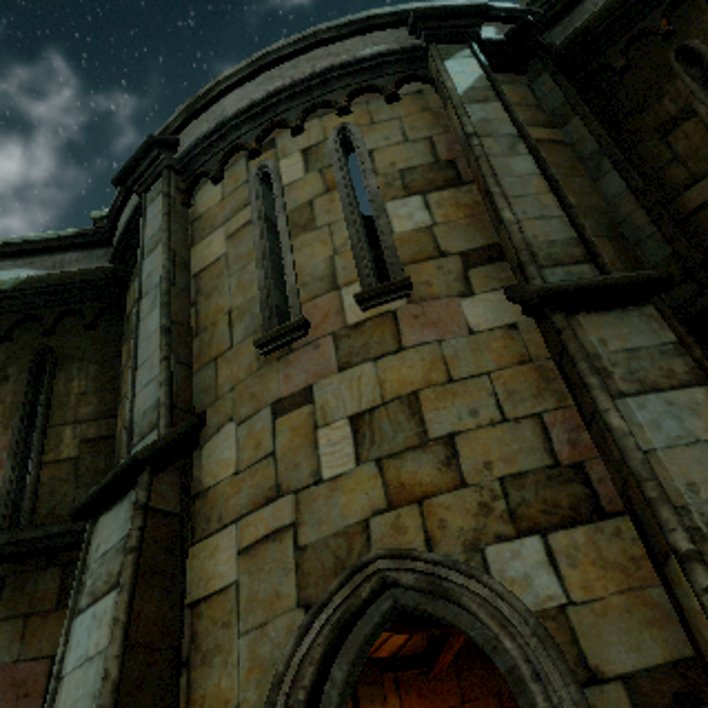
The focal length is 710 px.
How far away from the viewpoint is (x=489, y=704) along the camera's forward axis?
12826 mm

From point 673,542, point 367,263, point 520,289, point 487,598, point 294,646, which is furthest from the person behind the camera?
point 367,263

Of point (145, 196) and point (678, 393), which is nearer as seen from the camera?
point (678, 393)

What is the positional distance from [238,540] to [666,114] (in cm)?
587

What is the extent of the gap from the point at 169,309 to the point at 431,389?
3105 mm

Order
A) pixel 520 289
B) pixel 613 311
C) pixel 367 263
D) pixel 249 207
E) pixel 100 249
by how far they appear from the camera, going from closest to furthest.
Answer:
pixel 613 311, pixel 520 289, pixel 367 263, pixel 249 207, pixel 100 249

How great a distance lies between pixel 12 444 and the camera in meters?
8.59

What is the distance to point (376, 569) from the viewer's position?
16.1 ft

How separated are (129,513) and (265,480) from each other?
109 cm

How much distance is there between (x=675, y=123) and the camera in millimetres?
6974

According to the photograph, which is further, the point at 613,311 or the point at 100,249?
the point at 100,249

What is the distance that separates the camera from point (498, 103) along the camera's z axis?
23.5 feet

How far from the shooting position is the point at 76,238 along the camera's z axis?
10.3 m

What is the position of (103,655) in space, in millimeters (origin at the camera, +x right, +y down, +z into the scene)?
(-1684, 1974, 5225)

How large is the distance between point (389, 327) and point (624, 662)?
9.65 feet

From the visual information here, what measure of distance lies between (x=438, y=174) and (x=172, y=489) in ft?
12.6

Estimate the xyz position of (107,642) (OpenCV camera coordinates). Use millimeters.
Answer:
(-1669, 1902, 5257)

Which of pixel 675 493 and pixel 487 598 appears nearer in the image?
pixel 675 493

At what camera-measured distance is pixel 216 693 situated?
17.0ft

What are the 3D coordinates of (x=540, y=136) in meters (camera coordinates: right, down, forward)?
(2.02, -2.38, 7.36)

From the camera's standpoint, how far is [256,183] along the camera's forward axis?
7826mm

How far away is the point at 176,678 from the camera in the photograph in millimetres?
5430

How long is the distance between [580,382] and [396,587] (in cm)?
185
